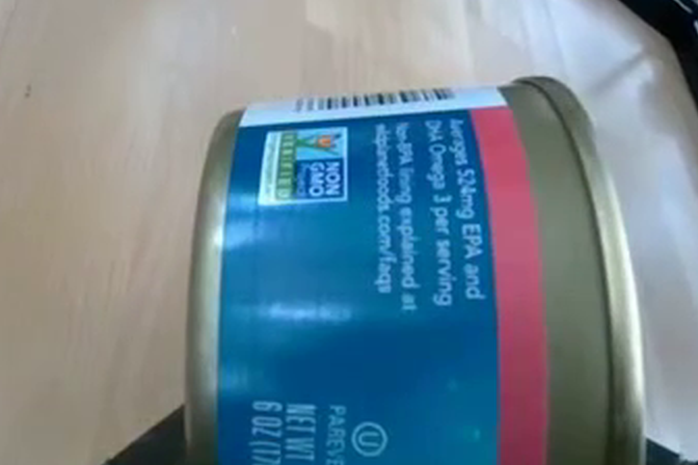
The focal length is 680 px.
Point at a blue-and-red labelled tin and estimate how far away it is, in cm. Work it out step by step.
Position in the image: (412, 376)
Edges: (188, 375), (642, 375)
Span in pixels = 642 - 188 = 454 px
Actual span: about 5.0 cm
Depth = focal length * actual span / span in pixels = 680 * 5.0 / 454 = 7.5 cm
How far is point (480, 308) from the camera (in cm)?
7.4
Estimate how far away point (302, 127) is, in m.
0.091
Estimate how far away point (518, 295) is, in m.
0.074
